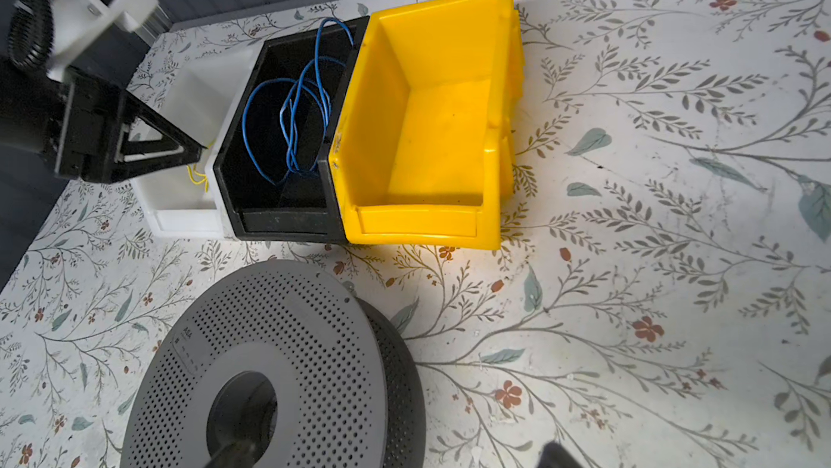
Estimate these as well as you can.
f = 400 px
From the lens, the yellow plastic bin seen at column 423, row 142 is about 0.363 m away.
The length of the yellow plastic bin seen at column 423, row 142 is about 0.181 m.
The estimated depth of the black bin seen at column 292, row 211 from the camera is 0.335 m.
